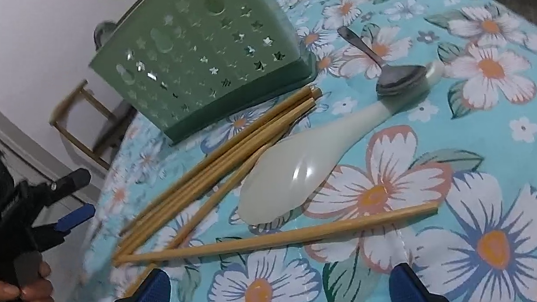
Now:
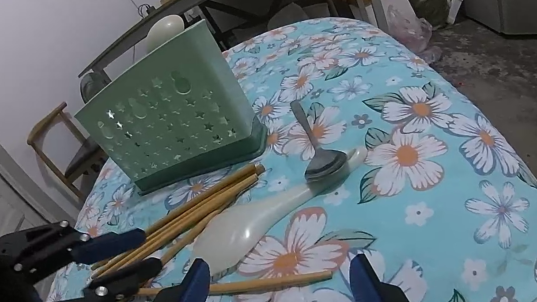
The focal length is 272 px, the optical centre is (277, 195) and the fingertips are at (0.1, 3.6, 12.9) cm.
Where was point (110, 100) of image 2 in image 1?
[129, 37]
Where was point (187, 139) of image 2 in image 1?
[224, 70]
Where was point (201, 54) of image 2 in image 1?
out of view
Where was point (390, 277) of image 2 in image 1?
[508, 207]
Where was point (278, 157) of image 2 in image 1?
[337, 79]
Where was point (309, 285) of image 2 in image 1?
[409, 225]
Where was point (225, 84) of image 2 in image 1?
[266, 0]
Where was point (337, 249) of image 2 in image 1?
[438, 174]
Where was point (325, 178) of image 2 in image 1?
[403, 93]
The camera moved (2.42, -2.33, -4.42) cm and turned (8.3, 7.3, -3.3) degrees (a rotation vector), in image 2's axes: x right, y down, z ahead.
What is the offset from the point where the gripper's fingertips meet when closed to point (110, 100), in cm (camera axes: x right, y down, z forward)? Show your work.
Same point in image 1: (129, 37)
Lens distortion: too large to triangulate
Depth by eye ≈ 22.9 cm
Right of the camera ≈ -17.2 cm
Down from the camera ≈ -9.7 cm
From the fingertips = (right, down, depth) - fingertips = (-17.2, -9.7, 22.9) - (0.1, 3.6, 12.9) = (-17.3, -13.3, 10.0) cm
Between the fingers? no
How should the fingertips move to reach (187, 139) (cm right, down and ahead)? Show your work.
Same point in image 1: (224, 70)
Lens distortion: too large to triangulate
Depth by eye ≈ 26.9 cm
Right of the camera ≈ -9.4 cm
Down from the camera ≈ -5.8 cm
From the fingertips = (right, down, depth) - fingertips = (-9.4, -5.8, 26.9) - (0.1, 3.6, 12.9) = (-9.5, -9.4, 14.0) cm
Between the fingers? no
